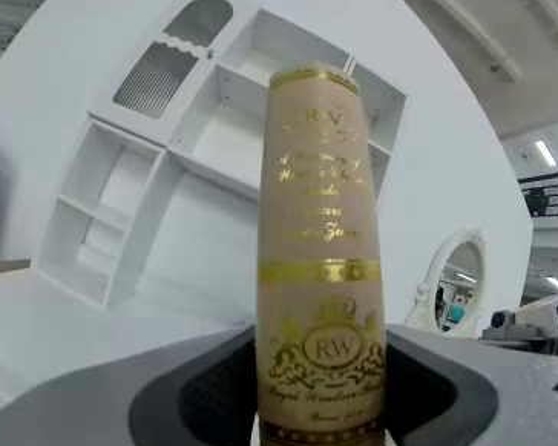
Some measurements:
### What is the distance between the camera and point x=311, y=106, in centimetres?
That's 10.1 centimetres.

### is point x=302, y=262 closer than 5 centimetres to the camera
no

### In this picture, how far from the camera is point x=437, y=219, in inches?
42.7 inches, roughly.

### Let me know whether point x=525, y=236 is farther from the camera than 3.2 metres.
no

